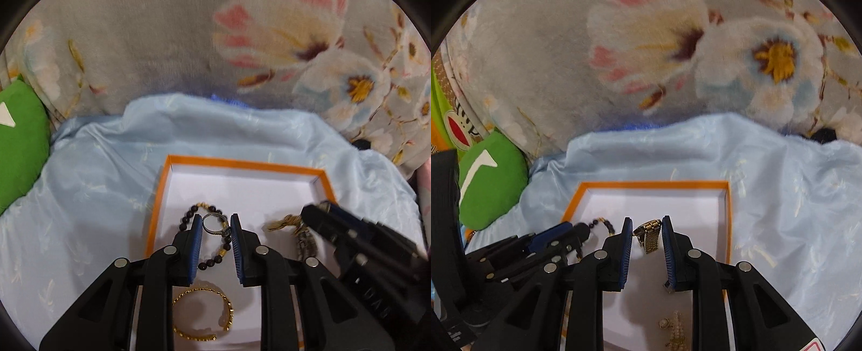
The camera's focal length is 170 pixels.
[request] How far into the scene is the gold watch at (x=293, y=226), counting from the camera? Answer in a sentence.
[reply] It's 6.7 inches away.
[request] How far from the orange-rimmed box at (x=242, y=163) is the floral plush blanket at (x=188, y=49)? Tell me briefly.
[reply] 6.6 inches or so.
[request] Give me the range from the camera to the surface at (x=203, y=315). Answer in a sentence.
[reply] The depth is 4.3 inches.
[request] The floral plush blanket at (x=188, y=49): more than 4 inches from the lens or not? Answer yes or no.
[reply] Yes.
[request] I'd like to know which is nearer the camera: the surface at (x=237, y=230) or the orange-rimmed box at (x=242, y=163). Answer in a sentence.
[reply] The surface at (x=237, y=230) sits closer.
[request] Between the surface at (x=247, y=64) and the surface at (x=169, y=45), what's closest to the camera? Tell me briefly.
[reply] The surface at (x=169, y=45), it seems.
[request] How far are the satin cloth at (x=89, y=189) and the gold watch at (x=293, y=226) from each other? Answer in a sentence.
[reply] They're about 10.2 inches apart.
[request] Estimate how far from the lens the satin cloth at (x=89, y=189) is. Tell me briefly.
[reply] About 6.8 inches from the camera.
